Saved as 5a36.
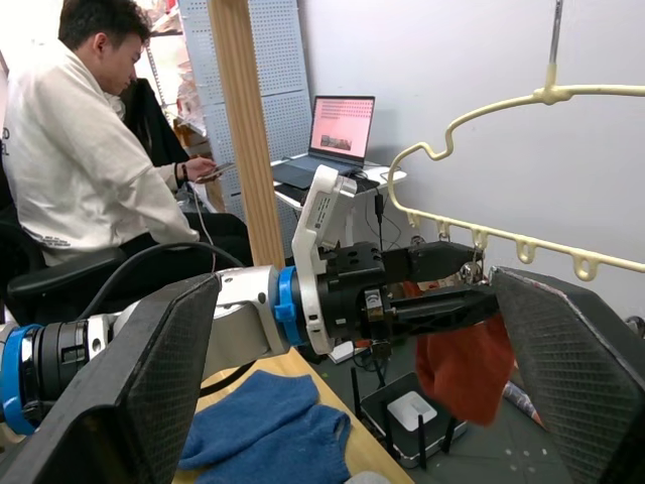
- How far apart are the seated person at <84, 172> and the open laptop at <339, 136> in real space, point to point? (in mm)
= 841
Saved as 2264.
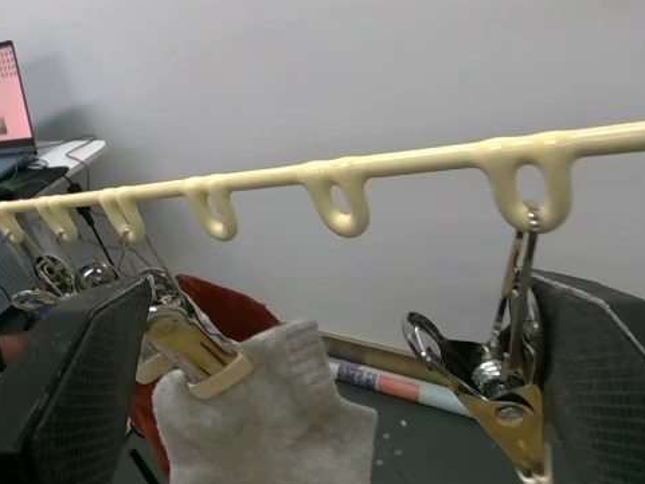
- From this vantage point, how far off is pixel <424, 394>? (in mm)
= 1115
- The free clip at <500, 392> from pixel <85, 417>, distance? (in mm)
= 72
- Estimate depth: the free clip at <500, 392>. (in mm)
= 100
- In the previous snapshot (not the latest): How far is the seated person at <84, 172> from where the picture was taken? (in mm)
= 990
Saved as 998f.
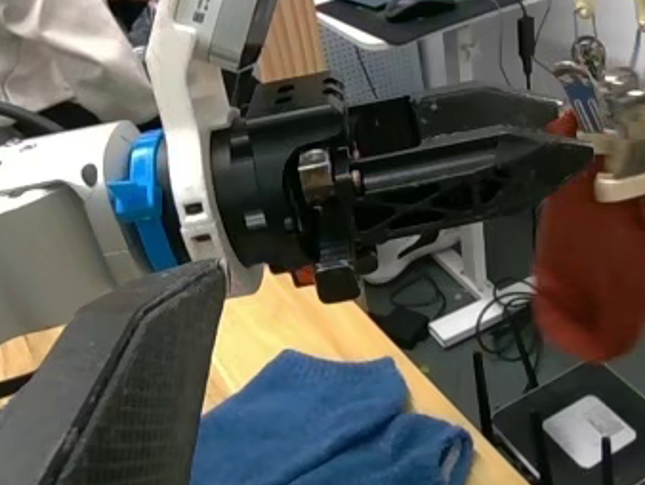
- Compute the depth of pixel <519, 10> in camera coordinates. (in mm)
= 1105
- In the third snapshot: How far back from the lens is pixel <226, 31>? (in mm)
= 219
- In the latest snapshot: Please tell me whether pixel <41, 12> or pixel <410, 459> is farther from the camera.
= pixel <41, 12>
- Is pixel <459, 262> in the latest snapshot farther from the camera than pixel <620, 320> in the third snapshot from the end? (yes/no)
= Yes.
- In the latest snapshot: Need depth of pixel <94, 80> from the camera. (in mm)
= 977
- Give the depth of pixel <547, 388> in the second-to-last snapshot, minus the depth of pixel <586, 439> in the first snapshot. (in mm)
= 25
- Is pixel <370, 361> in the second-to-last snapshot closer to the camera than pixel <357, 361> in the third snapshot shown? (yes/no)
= No.
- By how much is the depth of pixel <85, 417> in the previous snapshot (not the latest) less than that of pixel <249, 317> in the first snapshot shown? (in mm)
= 179
